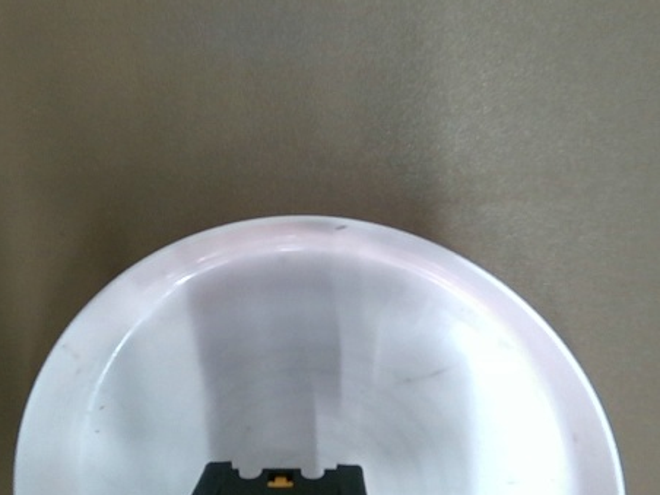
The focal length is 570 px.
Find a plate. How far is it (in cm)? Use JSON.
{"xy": [313, 343], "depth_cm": 17.8}
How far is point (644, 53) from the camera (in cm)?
16.1
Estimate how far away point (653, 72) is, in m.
0.161
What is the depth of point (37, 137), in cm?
18.0
